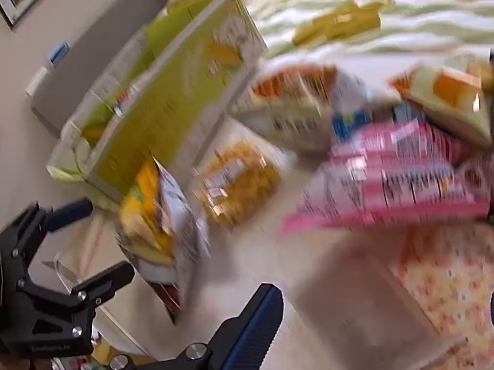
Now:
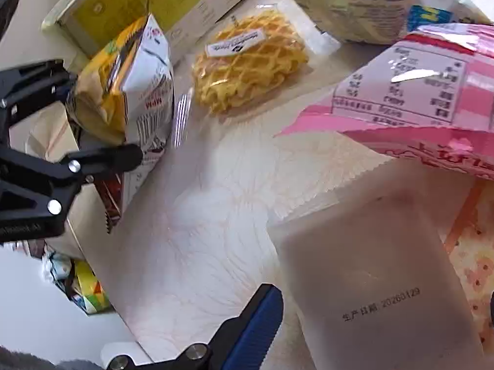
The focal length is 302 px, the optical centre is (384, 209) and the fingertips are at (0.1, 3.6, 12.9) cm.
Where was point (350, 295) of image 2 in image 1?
[343, 320]
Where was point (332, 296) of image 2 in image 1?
[332, 323]
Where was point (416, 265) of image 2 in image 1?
[377, 291]
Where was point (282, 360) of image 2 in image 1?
out of view
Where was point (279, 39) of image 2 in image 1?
[254, 164]
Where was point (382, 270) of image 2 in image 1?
[357, 300]
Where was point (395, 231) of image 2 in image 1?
[357, 275]
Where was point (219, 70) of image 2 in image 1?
[219, 196]
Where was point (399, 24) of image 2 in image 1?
[327, 137]
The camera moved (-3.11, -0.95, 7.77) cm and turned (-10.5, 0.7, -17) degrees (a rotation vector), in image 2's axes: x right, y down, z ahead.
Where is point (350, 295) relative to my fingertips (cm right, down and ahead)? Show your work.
Match in image 1: (343, 320)
Lens distortion: too large to triangulate
Depth ~ 12.4 cm
Right of the camera ~ -1.5 cm
Down from the camera ~ 3.7 cm
Offset = (right, down, depth) - fingertips = (-1.5, 3.7, 12.4) - (0.1, 3.6, 12.9) = (-1.6, 0.1, -0.5) cm
If I closed now, would that point be between the fingertips? yes
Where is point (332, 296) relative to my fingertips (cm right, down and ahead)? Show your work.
Match in image 1: (332, 323)
Lens distortion: too large to triangulate
Depth ~ 12.5 cm
Right of the camera ~ -2.2 cm
Down from the camera ~ 3.8 cm
Offset = (right, down, depth) - fingertips = (-2.2, 3.8, 12.5) - (0.1, 3.6, 12.9) = (-2.3, 0.2, -0.4) cm
If I closed now, would that point be between the fingertips? maybe
